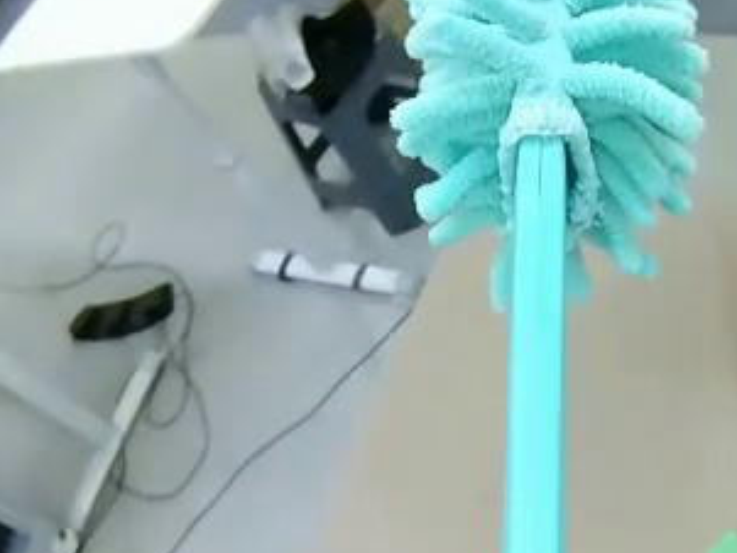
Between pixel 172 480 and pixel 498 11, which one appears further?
pixel 172 480

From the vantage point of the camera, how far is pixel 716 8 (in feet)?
6.816

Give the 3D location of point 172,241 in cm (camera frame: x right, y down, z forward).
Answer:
(-55.3, -10.7, 247.9)

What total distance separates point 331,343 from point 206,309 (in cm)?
41.8

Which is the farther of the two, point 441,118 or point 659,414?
point 659,414

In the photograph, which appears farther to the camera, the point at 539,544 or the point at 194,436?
the point at 194,436

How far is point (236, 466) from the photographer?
6.353 feet

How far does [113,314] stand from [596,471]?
6.343 feet

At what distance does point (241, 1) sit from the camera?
3047mm

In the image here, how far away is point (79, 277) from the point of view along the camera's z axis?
2.606 meters

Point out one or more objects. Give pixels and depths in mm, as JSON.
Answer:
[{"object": "fluffy teal duster", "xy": [544, 6], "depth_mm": 169}]

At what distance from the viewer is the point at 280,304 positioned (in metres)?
2.147

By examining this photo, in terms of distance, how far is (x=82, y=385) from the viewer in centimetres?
233.1

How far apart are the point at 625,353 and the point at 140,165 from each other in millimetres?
2338

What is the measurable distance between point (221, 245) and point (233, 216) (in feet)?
0.314

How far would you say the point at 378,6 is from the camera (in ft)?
7.389

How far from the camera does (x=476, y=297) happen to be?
2.554 feet

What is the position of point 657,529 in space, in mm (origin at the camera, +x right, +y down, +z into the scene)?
(204, 180, 594)
